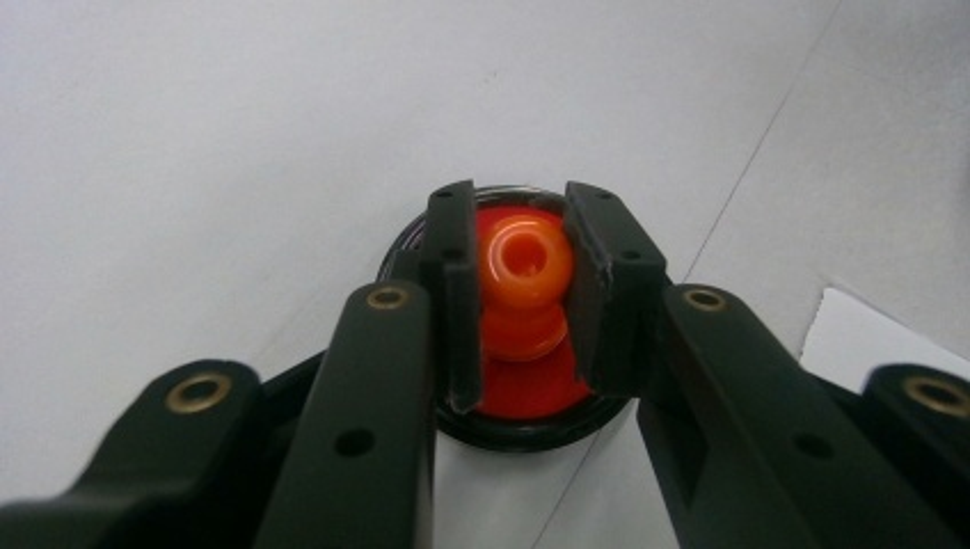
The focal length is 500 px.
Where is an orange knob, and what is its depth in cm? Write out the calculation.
Position in the image: (522, 245)
Endpoints: (525, 216), (525, 360)
Span in pixels = 360 - 216 = 144 px
Actual span: about 3.0 cm
Depth = focal length * actual span / span in pixels = 500 * 3.0 / 144 = 10.4 cm
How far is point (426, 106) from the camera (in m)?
0.161
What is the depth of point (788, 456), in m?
0.049
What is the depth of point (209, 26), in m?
0.174
